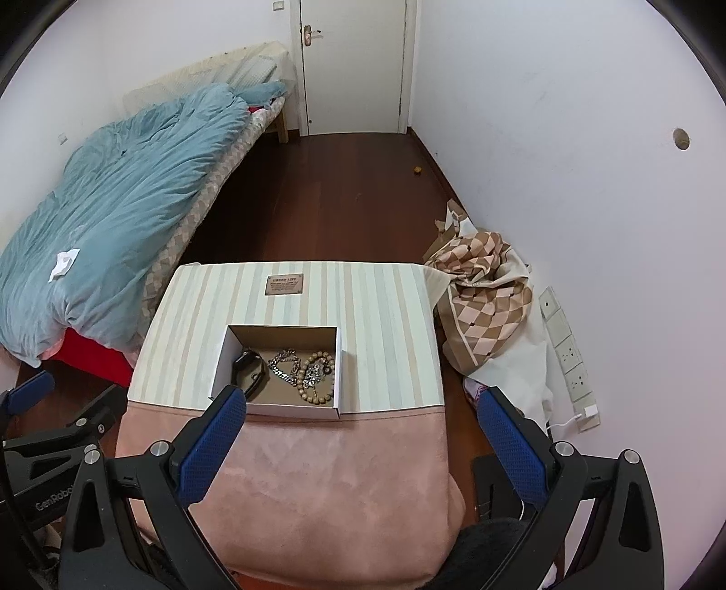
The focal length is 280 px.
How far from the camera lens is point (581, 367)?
0.575 metres

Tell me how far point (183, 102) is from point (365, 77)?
1.397 m

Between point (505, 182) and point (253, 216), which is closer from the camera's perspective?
point (505, 182)

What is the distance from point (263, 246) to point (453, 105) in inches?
49.90

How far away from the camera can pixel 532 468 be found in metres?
0.063

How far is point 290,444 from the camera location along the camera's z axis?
366 mm

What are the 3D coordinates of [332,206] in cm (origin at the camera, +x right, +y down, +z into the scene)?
(-15.1, -54.7, 143.3)

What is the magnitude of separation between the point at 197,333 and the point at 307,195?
49.06 inches

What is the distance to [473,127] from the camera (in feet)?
3.384

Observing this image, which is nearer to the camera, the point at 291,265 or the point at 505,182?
the point at 291,265

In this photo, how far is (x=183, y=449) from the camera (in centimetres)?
6.5

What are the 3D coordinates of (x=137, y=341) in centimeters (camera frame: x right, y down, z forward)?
(-51.3, 7.7, 48.8)

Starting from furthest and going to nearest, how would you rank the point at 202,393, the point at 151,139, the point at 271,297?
1. the point at 151,139
2. the point at 271,297
3. the point at 202,393

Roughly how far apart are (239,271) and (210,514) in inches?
18.62

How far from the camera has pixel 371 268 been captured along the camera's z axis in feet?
1.844

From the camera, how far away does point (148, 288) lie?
1.793 feet

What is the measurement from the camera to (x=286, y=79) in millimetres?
1527

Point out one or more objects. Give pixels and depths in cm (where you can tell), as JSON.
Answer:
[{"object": "black band", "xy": [247, 370]}, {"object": "pink cloth", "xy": [317, 480], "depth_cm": 33.6}, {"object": "open cardboard box", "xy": [224, 363], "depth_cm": 38.1}, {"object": "silver chain", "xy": [283, 365]}, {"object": "small brown plaque", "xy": [283, 283], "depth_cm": 53.8}, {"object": "wooden bead bracelet", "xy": [319, 380]}]
